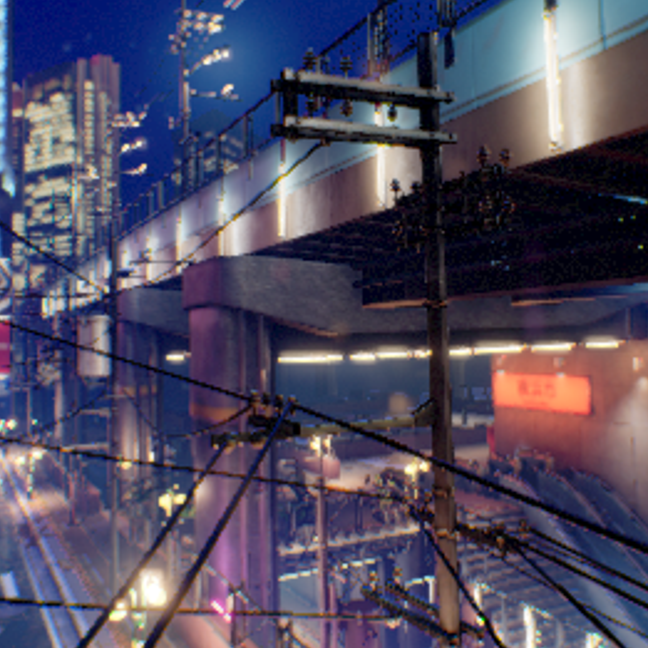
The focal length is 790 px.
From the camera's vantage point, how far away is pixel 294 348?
78.9 feet

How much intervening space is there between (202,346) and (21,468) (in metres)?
29.0

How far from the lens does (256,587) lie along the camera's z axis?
74.2 feet

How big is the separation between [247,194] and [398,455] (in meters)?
25.8

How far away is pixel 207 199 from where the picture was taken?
2562 centimetres

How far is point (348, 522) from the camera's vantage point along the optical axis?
29.5 m

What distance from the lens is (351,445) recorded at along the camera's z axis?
4465cm

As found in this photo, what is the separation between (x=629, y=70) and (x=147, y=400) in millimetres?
29273

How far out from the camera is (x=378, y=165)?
14780 millimetres

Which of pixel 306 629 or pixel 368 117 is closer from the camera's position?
pixel 368 117

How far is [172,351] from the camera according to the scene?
36.8 meters

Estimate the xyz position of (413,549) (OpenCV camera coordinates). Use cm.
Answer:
(340, 808, 2943)

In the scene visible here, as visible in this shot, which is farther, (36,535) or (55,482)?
(55,482)

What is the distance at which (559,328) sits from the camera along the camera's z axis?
28.2 meters

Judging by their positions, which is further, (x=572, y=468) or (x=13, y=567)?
(x=572, y=468)

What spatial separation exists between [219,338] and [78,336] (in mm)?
4164

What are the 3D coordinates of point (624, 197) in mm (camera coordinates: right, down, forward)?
(5113, -2170, 12893)

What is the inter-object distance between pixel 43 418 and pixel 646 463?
62951 mm

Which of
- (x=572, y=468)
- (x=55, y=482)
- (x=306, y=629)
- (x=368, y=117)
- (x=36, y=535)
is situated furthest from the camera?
(x=55, y=482)

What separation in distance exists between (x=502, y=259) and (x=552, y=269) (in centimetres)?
125

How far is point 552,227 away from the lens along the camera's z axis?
49.5 feet

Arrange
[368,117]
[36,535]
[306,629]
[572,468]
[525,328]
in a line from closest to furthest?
[368,117] < [525,328] < [36,535] < [572,468] < [306,629]

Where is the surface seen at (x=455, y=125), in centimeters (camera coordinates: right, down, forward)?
(220, -328, 1263)
